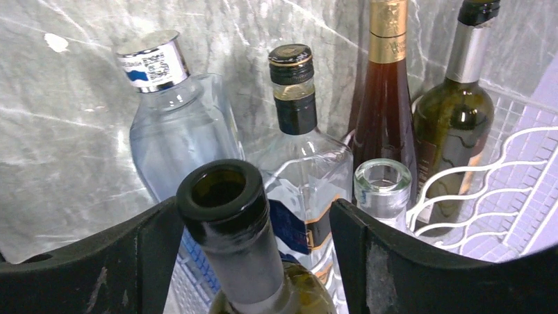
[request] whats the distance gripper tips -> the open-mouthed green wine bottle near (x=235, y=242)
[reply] approximately 2.1 inches
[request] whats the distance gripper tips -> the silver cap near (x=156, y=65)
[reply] approximately 3.3 inches
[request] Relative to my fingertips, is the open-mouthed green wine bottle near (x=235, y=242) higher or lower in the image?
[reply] lower
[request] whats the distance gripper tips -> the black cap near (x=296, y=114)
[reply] approximately 3.2 inches
